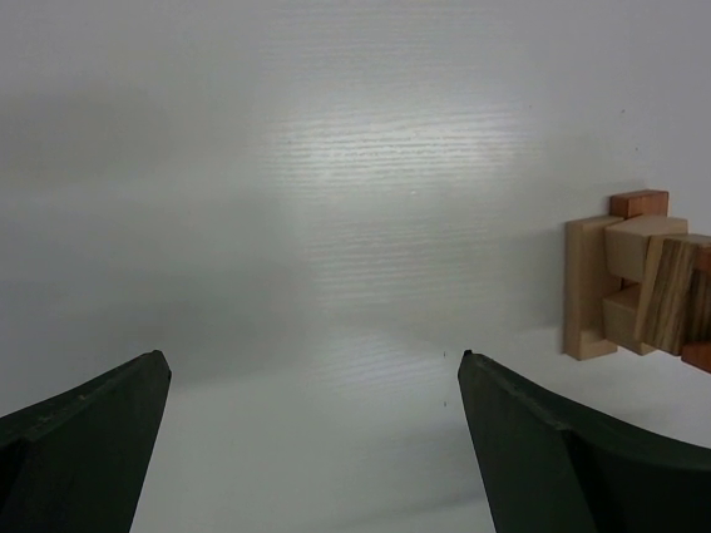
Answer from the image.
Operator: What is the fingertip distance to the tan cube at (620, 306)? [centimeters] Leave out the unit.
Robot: 22.8
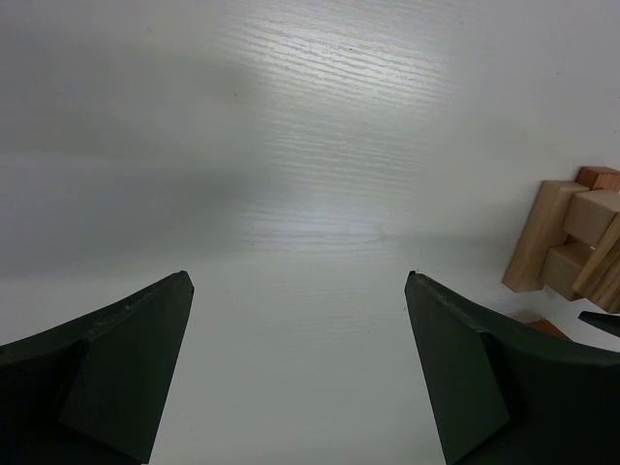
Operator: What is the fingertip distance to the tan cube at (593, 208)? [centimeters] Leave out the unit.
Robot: 22.3
